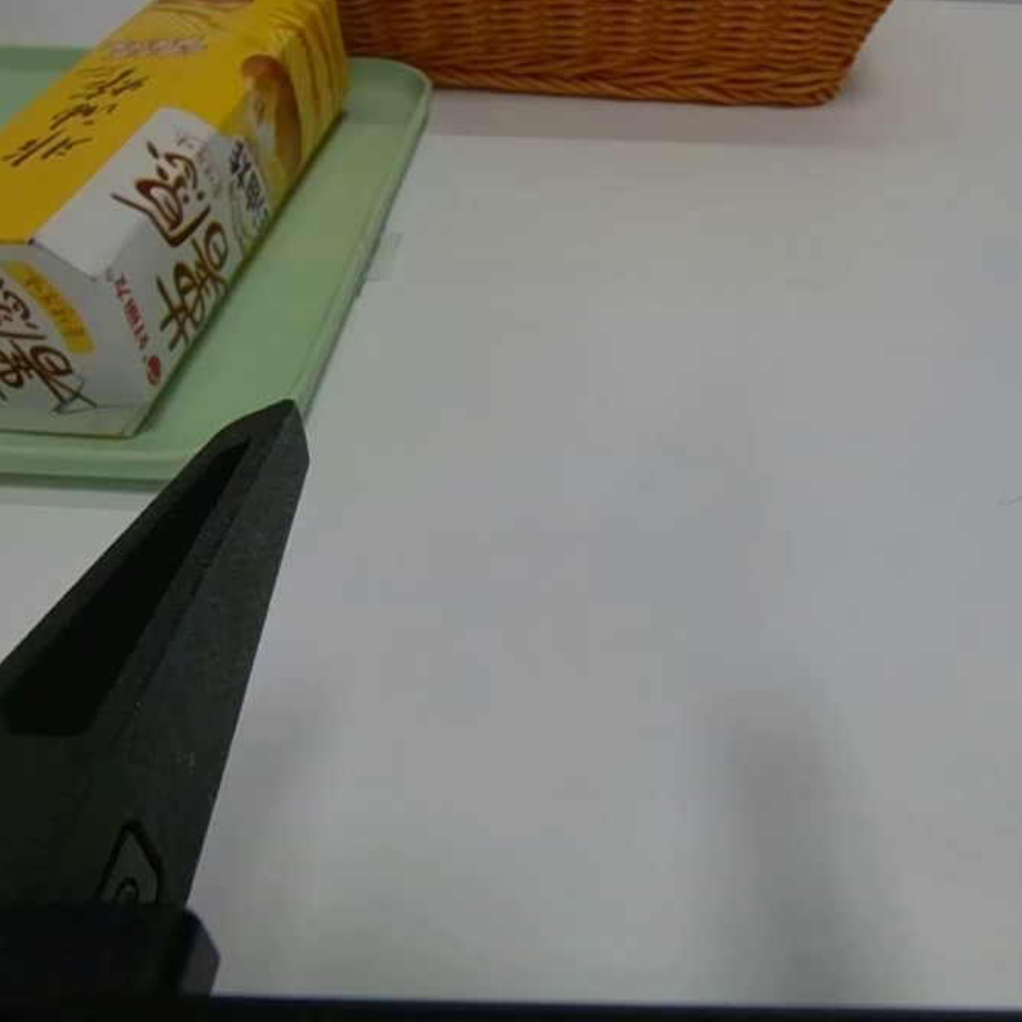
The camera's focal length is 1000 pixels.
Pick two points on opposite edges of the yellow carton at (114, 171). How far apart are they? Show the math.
Actual size ≈ 7.5 cm
Endpoints: (45, 90), (220, 296)
Size in the image = √((220 - 45)² + (296 - 90)²) = 270 px
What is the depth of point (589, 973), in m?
0.176
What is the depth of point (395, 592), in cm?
23.9
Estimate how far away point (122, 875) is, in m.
0.072
